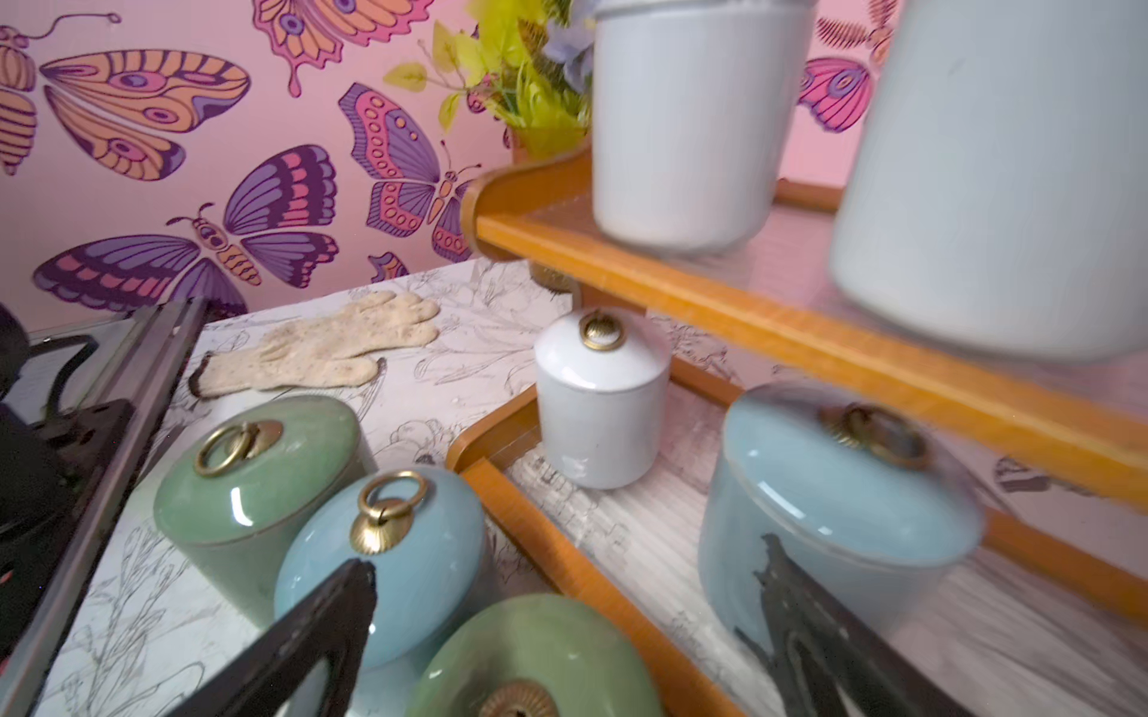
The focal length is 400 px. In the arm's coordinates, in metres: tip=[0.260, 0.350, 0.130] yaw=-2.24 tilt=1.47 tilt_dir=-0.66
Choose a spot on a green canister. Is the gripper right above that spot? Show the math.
Green canister: pixel (540, 645)
Going straight down, the gripper lands at: (571, 669)
Offset right in the image ≈ -0.010 m
Offset up in the image ≈ 0.005 m
Image right, in the arm's axes = (cos(yaw), sin(yaw)) = (cos(-2.24), sin(-2.24)) = (-0.620, -0.784)
Image up, in the arm's axes = (-sin(yaw), cos(yaw)) = (0.784, -0.620)
Move = offset right * image right + offset up * image up = -0.010 * (-0.620, -0.784) + 0.005 * (0.784, -0.620) = (0.010, 0.005) m
Target = tip + move = (0.260, 0.350) + (0.010, 0.005) = (0.270, 0.355) m
Length of the move = sqrt(0.010^2 + 0.005^2) = 0.011 m
Lined up (within 0.02 m)? 0.011 < 0.02, so yes
